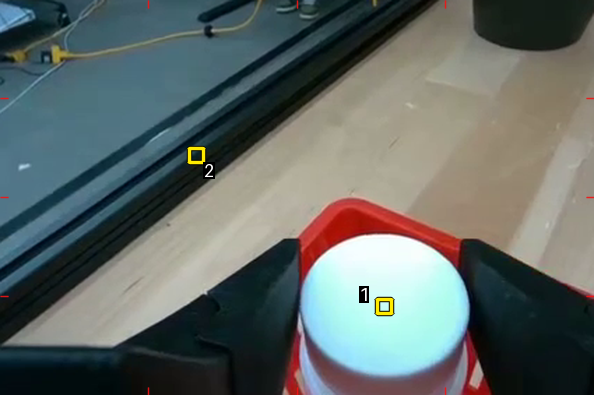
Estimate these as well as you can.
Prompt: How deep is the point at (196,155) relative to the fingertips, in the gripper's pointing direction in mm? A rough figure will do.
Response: 120

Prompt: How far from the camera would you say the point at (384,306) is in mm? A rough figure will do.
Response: 87

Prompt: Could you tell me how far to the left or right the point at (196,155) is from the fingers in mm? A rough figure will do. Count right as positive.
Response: -75

